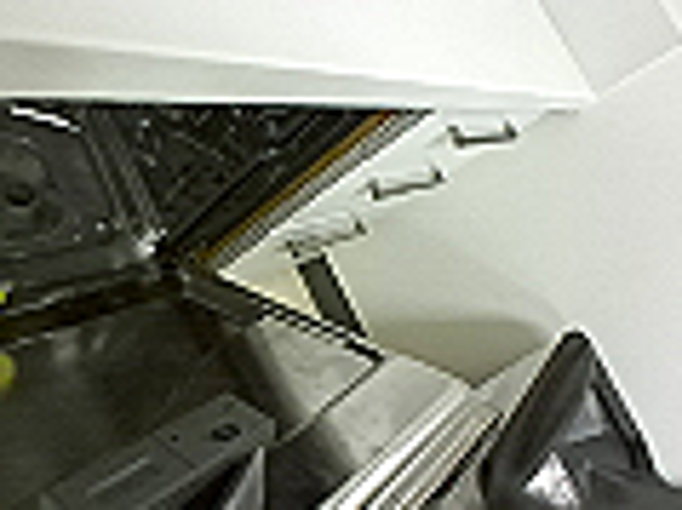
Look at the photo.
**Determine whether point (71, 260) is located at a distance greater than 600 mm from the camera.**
Yes.

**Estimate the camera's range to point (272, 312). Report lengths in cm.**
82.0

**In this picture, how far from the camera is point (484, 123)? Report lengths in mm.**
858

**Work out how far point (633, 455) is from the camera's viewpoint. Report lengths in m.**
1.000

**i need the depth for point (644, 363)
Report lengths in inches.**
39.8

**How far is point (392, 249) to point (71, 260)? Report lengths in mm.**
716

